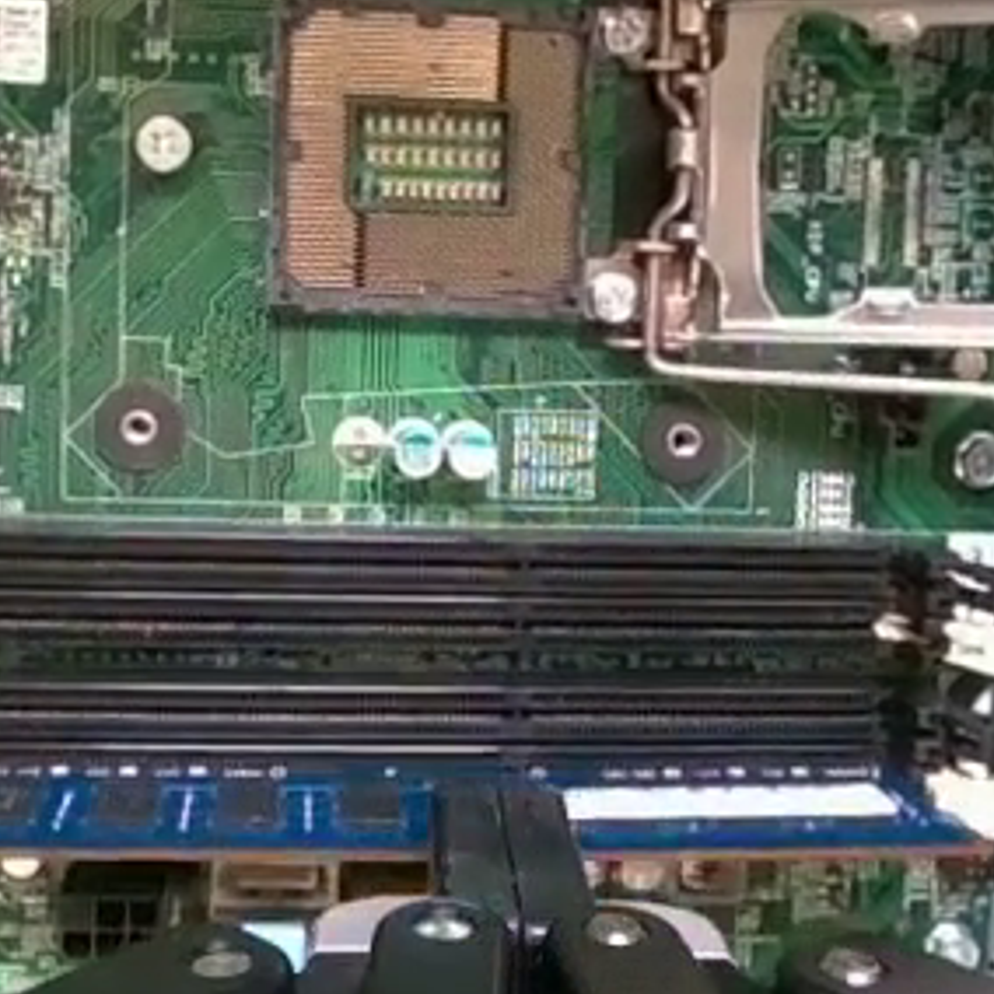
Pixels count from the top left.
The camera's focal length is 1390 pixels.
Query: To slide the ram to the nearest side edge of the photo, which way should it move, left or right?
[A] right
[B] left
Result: [B]
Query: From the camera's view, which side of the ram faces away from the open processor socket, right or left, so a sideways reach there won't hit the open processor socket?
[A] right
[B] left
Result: [B]
